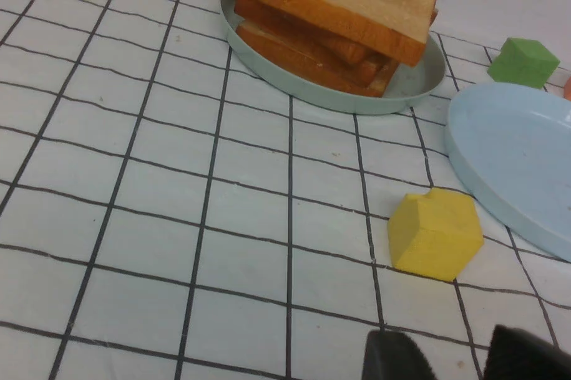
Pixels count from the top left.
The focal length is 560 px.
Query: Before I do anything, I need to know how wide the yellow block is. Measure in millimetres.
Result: 54
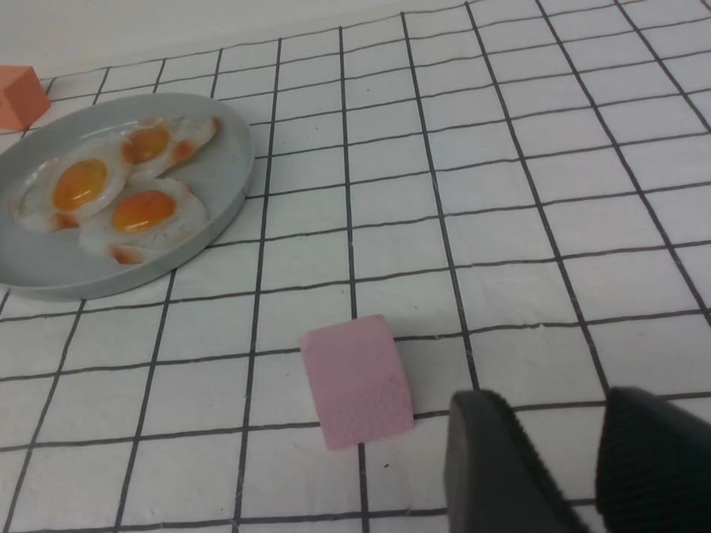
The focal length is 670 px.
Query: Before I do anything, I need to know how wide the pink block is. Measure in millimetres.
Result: 36
